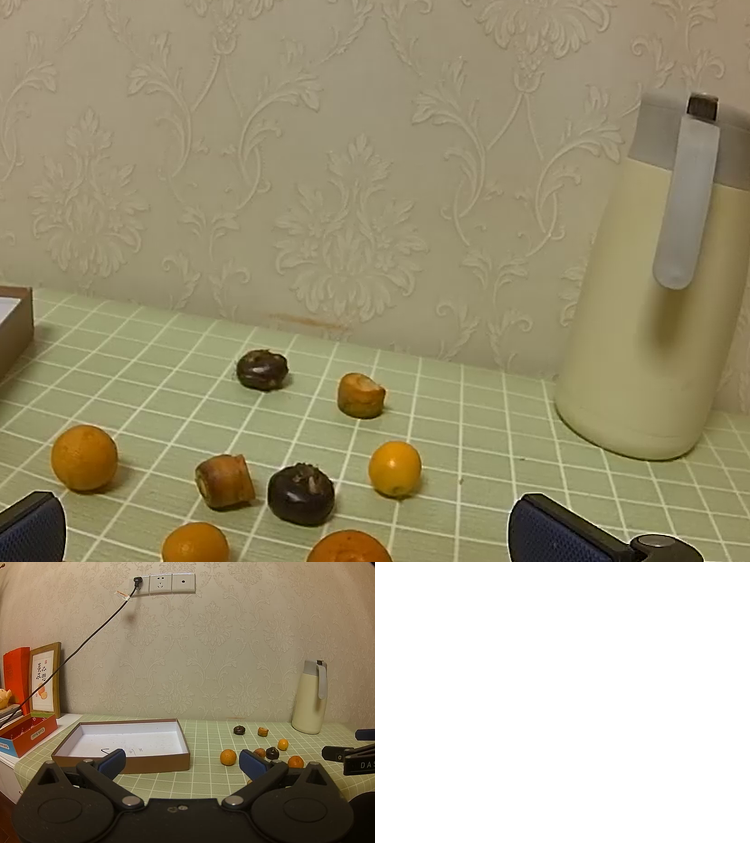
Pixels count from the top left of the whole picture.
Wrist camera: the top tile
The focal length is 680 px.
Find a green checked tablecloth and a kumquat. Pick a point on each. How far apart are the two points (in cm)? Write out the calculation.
Green checked tablecloth: at (743, 526), depth ≈ 39.2 cm
Kumquat: at (396, 469), depth ≈ 40.1 cm
Difference across the image ≈ 26.6 cm
Depth difference = 40.1 - 39.2 = 0.9 cm
Distance = √(difference across the image² + depth difference²) = √(26.6² + 0.9²) = 26.6 cm
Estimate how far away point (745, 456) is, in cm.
47.9
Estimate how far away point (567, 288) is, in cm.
58.1
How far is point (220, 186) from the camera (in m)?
0.62
